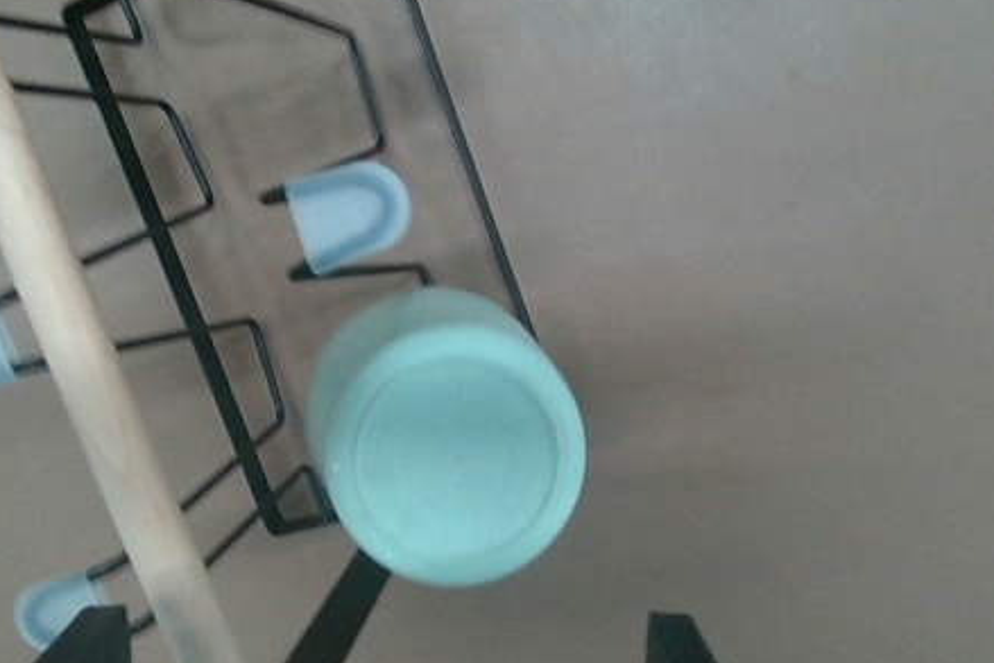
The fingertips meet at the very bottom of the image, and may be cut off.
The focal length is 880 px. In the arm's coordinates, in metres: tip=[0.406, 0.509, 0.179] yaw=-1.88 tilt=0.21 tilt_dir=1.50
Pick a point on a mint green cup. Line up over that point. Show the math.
Mint green cup: at (444, 428)
Spot straight below the gripper: (446, 530)
Offset right in the picture ≈ 0.000 m
Offset up in the picture ≈ 0.025 m
Picture right, in the arm's axes = (cos(yaw), sin(yaw)) = (cos(-1.88), sin(-1.88)) = (-0.304, -0.953)
Picture up, in the arm's axes = (-sin(yaw), cos(yaw)) = (0.953, -0.304)
Move = offset right × picture right + offset up × picture up = 0.000 × (-0.304, -0.953) + 0.025 × (0.953, -0.304) = (0.024, -0.008) m
New position = tip + move = (0.406, 0.509) + (0.024, -0.008) = (0.430, 0.501) m
Length of the move = √(0.024² + (-0.008)²) = 0.025 m
Lined up already (within 0.02 m)? 0.025 ≥ 0.02, so no
